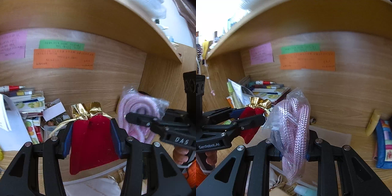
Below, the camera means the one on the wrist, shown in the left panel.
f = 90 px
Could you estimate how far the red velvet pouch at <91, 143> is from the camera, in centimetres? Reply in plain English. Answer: Along the camera's viewing axis, the red velvet pouch at <91, 143> is 9.9 centimetres out.
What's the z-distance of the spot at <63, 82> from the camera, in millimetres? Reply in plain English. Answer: Looking through the camera, the spot at <63, 82> is about 299 millimetres away.
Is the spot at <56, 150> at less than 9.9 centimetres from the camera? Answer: Yes.
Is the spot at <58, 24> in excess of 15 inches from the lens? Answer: No.
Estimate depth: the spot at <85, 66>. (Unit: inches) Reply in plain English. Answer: The range from the camera to the spot at <85, 66> is 12.3 inches.
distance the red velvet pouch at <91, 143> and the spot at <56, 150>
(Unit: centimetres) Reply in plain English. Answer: The straight-line distance between the red velvet pouch at <91, 143> and the spot at <56, 150> is 4.6 centimetres.
